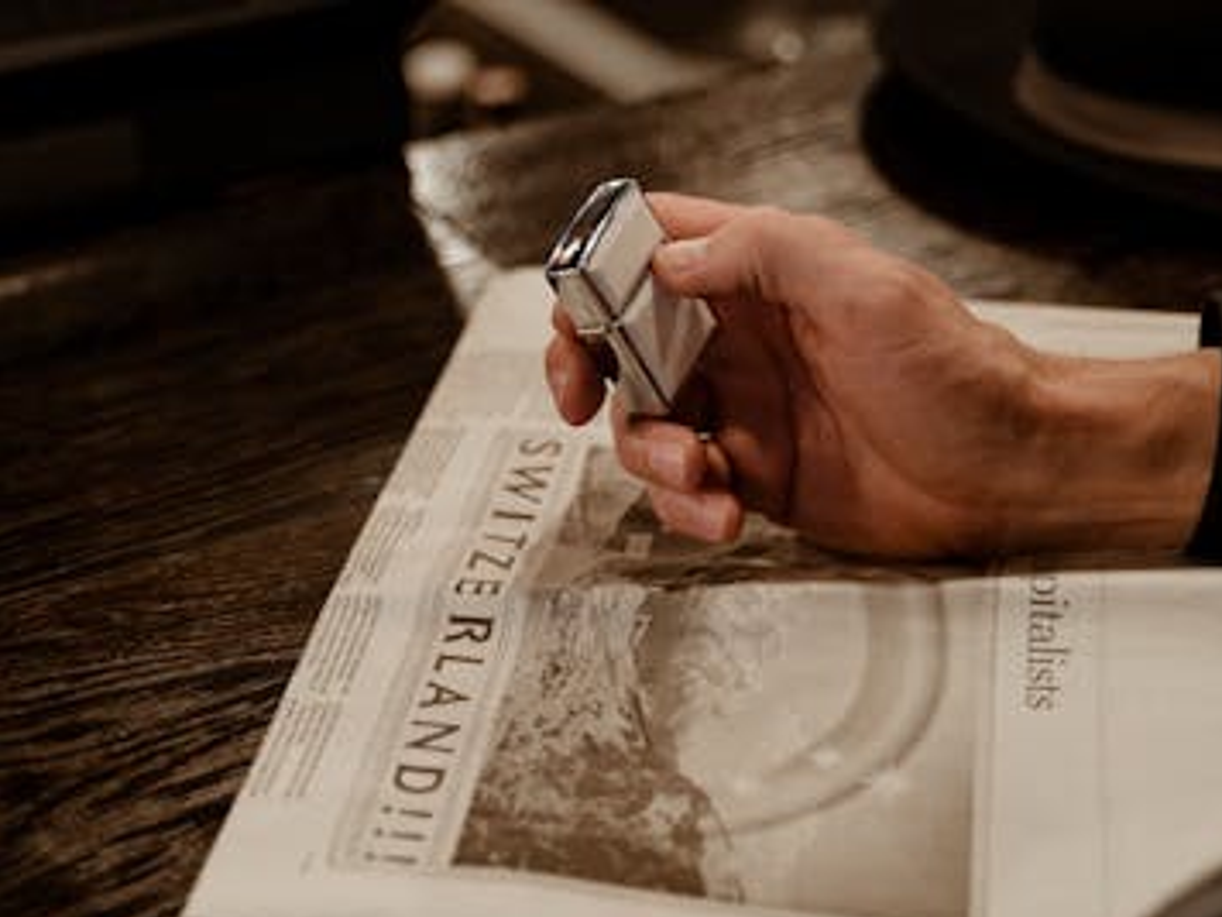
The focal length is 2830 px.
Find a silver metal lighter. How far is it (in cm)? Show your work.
Position in the image: (626, 297)
Edges: (588, 197), (671, 410)
Size in pixels = √((671 - 588)² + (410 - 197)²) = 229 px
True size ≈ 5.3 cm
Depth = focal length · true size / size in pixels = 2830 · 5.3 / 229 = 65.5 cm
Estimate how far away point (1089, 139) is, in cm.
83.8
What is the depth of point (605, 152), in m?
0.895
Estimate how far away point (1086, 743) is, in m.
0.613
